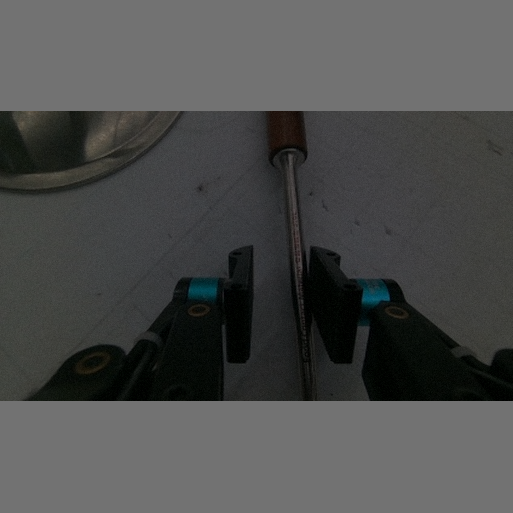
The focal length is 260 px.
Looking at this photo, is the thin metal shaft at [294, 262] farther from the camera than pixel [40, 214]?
No
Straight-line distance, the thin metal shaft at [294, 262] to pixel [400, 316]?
3.7 cm
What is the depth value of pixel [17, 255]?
11.8 cm
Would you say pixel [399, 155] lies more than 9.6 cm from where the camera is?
Yes
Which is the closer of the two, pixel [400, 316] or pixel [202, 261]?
Pixel [400, 316]
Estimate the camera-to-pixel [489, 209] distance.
12.2 cm
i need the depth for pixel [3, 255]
11.8 cm
